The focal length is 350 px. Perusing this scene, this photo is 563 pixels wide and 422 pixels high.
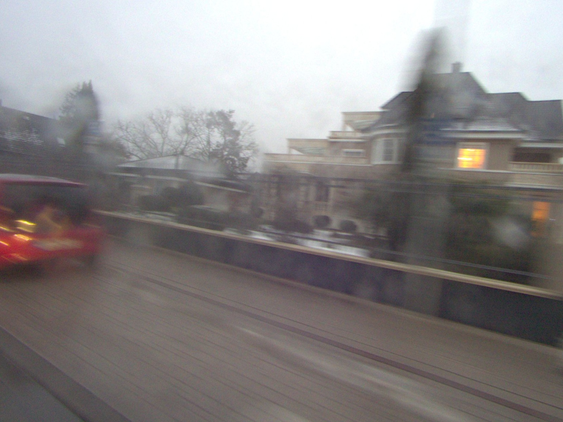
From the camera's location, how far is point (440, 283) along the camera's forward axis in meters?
5.25

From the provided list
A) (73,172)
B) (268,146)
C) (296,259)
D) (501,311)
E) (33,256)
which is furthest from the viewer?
(268,146)

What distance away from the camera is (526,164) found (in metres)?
22.2

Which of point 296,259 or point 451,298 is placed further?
point 296,259

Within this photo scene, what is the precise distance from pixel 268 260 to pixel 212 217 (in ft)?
12.6

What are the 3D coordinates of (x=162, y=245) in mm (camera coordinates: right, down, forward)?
(-3051, 879, 9137)

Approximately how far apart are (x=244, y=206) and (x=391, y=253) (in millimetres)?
3308

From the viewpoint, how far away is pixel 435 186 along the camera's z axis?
16.8 ft

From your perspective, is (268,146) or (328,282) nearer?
(328,282)

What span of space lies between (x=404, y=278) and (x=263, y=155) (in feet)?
89.2

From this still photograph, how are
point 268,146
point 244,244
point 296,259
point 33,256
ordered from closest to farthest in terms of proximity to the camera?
point 33,256 → point 296,259 → point 244,244 → point 268,146

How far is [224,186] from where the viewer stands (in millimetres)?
8144

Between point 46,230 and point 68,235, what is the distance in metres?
0.29

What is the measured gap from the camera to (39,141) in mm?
36286

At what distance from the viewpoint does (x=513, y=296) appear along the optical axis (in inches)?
185

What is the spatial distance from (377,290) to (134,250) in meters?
5.66

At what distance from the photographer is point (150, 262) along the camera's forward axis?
285 inches

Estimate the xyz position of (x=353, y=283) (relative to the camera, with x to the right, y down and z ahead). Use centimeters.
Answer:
(130, 125, 611)

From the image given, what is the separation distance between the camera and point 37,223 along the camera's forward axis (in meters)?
5.17

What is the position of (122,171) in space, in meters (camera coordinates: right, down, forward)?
(-4.66, -1.13, 10.55)

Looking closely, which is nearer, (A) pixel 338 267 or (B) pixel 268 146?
(A) pixel 338 267

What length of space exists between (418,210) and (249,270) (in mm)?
3604

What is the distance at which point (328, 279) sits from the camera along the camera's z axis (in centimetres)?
640
